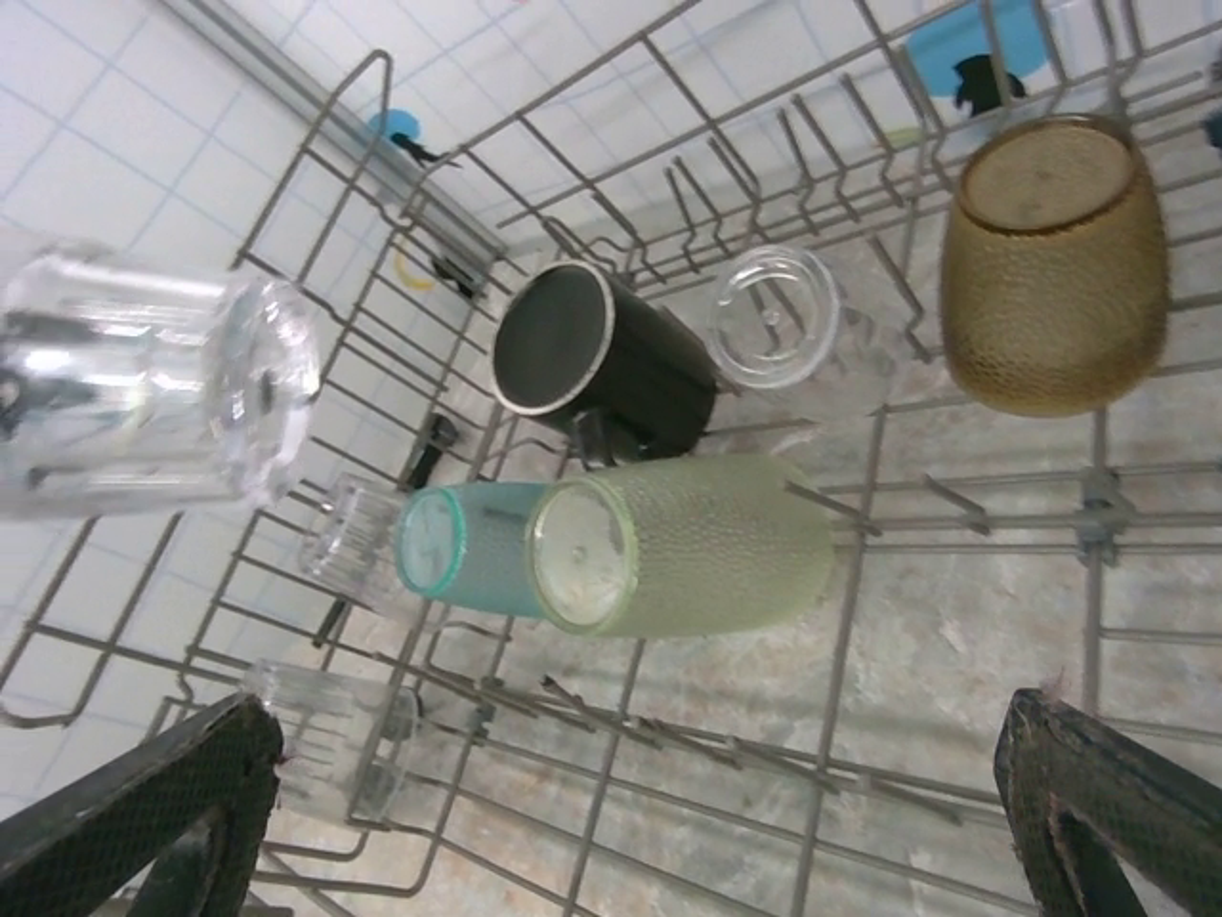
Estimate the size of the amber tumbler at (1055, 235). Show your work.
True size ≈ 9.3 cm
Opposite edges: (1055, 117), (1055, 415)
Size in the image = 415 - 117 = 298 px
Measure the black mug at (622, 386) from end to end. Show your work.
True size ≈ 11.8 cm
Opposite edges: (506, 312), (699, 436)
Size in the image = √((699 - 506)² + (436 - 312)²) = 229 px
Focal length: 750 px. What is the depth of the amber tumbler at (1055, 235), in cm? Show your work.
Distance from the camera = focal length · true size / size in the image = 750 · 9.3 / 298 = 23.4 cm
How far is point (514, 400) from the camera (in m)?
0.361
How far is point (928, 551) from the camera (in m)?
0.329
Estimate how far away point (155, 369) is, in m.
0.180
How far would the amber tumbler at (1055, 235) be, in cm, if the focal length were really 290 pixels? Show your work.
Distance from the camera = focal length · true size / size in the image = 290 · 9.3 / 298 = 9.1 cm
